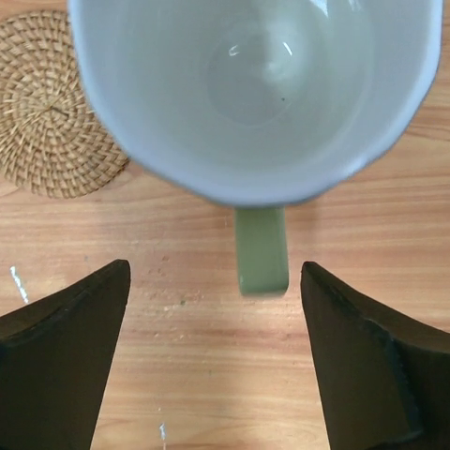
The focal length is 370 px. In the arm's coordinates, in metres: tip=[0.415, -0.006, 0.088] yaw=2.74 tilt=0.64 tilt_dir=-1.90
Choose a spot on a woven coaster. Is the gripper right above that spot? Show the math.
Woven coaster: pixel (39, 133)
Going straight down, the gripper lands at: (225, 228)
Error right in the picture ≈ -0.105 m
Error up in the picture ≈ 0.054 m
Picture right, in the arm's axes = (cos(yaw), sin(yaw)) = (cos(2.74), sin(2.74)) = (-0.920, 0.391)
Picture up, in the arm's axes = (-sin(yaw), cos(yaw)) = (-0.391, -0.920)
Move = error right × picture right + error up × picture up = -0.105 × (-0.920, 0.391) + 0.054 × (-0.391, -0.920) = (0.075, -0.091) m
New position = tip + move = (0.415, -0.006) + (0.075, -0.091) = (0.490, -0.097) m
Distance to move = √(0.075² + (-0.091)²) = 0.118 m
Lined up (within 0.02 m)? 0.118 ≥ 0.02, so no
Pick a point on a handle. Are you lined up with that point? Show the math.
Handle: pixel (262, 260)
Going straight down, the gripper lands at: (225, 228)
Error right in the picture ≈ 0.019 m
Error up in the picture ≈ 0.018 m (measured parallel to the ground, though from here the point appears below the landing spot)
Picture right, in the arm's axes = (cos(yaw), sin(yaw)) = (cos(2.74), sin(2.74)) = (-0.920, 0.391)
Picture up, in the arm's axes = (-sin(yaw), cos(yaw)) = (-0.391, -0.920)
Move = error right × picture right + error up × picture up = 0.019 × (-0.920, 0.391) + 0.018 × (-0.391, -0.920) = (-0.025, -0.009) m
New position = tip + move = (0.415, -0.006) + (-0.025, -0.009) = (0.390, -0.015) m
Distance to move = √((-0.025)² + (-0.009)²) = 0.027 m
Lined up (within 0.02 m)? 0.027 ≥ 0.02, so no
